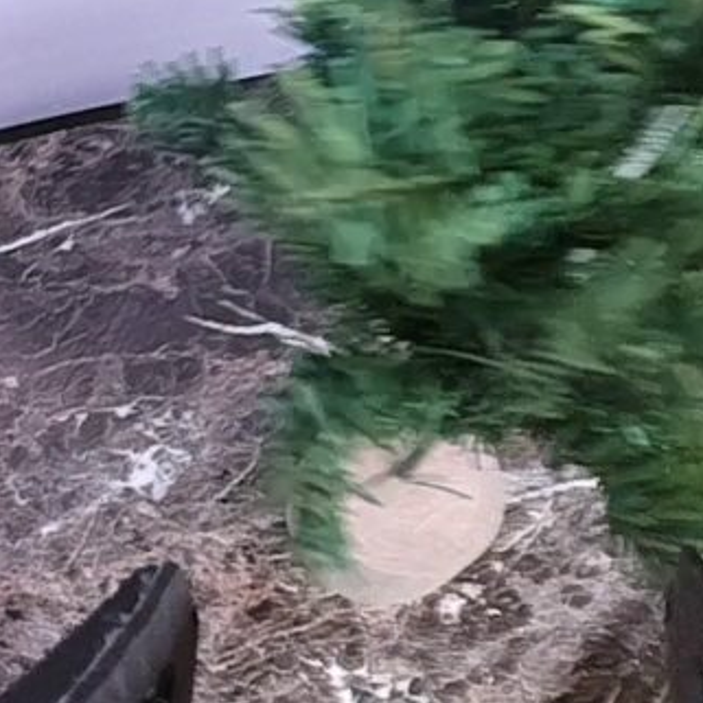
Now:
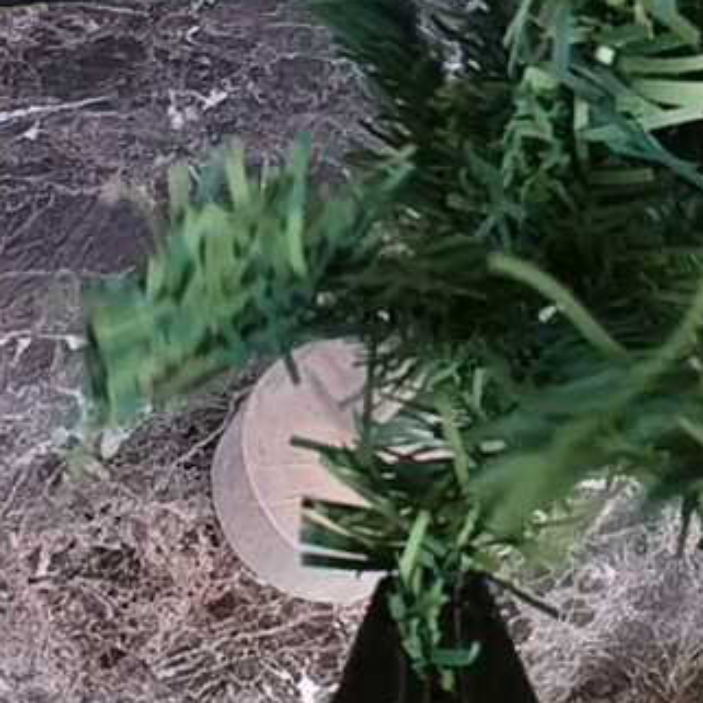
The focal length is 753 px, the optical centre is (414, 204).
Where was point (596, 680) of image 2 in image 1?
[598, 653]
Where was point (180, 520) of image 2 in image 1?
[221, 544]
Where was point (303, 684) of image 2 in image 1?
[333, 670]
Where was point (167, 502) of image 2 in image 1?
[209, 531]
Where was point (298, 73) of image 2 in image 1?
hidden
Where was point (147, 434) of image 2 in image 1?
[189, 479]
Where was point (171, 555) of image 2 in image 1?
[216, 573]
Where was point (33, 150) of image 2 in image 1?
[71, 259]
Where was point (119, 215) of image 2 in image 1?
[148, 304]
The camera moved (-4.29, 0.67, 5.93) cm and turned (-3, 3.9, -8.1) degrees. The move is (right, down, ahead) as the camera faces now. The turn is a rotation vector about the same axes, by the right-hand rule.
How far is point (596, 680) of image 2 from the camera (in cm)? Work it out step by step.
Same point in image 1: (598, 653)
Lens distortion: too large to triangulate
Estimated depth ≈ 28.4 cm
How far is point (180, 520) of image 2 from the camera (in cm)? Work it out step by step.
Same point in image 1: (221, 544)
Lens distortion: too large to triangulate
Estimated depth ≈ 25.7 cm
